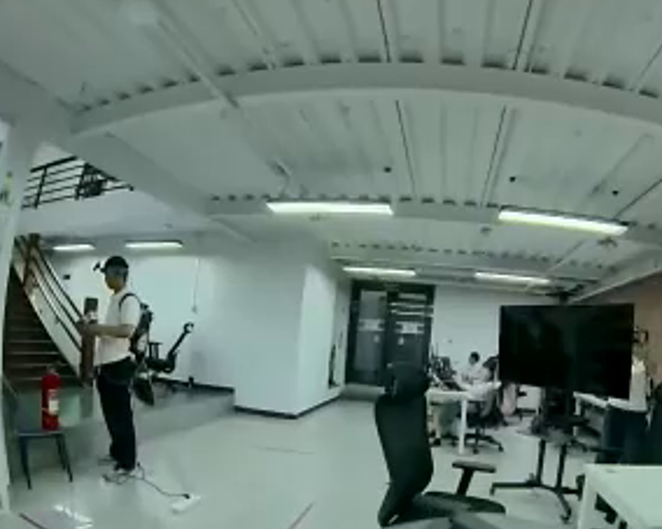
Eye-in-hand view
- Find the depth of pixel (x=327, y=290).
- 555.5 cm
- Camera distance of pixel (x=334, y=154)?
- 346.0 cm
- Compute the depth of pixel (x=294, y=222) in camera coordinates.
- 515.7 cm
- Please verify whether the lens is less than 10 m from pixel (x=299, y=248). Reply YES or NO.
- YES
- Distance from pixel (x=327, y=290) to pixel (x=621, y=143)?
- 433.2 cm
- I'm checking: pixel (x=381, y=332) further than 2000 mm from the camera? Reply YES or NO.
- YES
